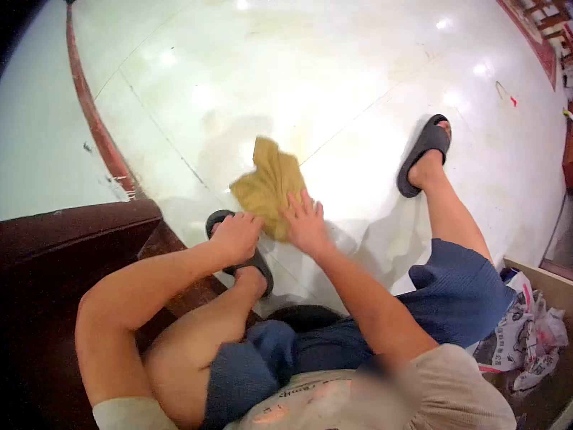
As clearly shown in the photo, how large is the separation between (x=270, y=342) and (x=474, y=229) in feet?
1.448

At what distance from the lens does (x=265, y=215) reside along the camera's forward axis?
1.814ft

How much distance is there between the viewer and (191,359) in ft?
0.713

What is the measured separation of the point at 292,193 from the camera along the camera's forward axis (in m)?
0.552

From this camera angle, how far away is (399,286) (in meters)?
0.586

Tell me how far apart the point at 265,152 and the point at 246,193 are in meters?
0.115

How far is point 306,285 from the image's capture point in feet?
1.944

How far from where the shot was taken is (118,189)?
0.465 meters

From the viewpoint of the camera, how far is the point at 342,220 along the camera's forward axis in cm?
59.2

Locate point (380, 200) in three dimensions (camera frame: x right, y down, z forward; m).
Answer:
(0.260, -0.040, 0.569)

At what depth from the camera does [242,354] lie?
285mm

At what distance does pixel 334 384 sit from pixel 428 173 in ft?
1.678

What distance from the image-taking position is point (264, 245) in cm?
58.0

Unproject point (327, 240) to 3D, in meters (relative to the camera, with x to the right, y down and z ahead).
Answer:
(0.090, 0.057, 0.474)

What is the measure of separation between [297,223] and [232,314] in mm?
258

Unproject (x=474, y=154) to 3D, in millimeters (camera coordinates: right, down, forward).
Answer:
(633, -210, 523)
